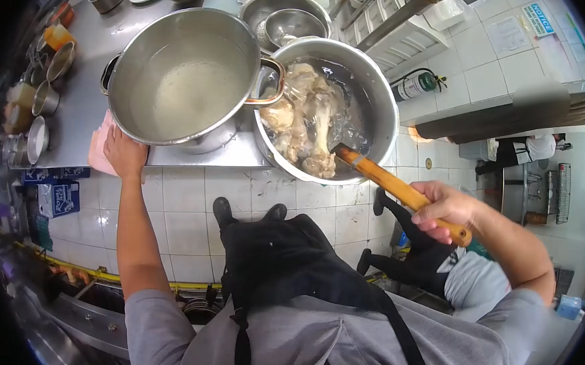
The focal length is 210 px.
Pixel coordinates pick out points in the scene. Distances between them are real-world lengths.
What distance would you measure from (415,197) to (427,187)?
3.2cm

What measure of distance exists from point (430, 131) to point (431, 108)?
0.636m

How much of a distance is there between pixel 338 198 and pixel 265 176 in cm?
56.2

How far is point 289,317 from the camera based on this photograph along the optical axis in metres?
0.217

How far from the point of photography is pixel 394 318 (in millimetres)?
202

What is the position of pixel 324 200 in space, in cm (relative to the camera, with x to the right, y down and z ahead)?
(22.6, 12.7, 147.1)

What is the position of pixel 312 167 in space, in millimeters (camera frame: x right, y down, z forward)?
(38, -28, 385)

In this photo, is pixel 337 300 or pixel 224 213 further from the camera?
pixel 224 213

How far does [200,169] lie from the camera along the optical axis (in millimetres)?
1237

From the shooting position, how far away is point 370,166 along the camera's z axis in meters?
0.352

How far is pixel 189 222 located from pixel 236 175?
1.461 feet

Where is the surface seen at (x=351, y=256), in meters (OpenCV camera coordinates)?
(0.473, 0.603, 1.546)

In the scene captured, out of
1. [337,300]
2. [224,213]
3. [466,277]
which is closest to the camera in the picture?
[337,300]

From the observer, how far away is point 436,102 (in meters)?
1.153

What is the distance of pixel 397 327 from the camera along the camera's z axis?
18.1 centimetres

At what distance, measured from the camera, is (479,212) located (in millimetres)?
223

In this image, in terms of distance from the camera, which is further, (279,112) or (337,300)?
(279,112)

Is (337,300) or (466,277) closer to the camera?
(337,300)

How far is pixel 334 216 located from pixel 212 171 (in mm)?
914

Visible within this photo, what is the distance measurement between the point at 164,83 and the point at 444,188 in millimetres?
509

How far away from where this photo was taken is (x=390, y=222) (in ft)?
5.453

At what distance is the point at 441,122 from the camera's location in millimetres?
1709

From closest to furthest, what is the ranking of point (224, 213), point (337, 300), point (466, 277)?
point (337, 300) → point (466, 277) → point (224, 213)
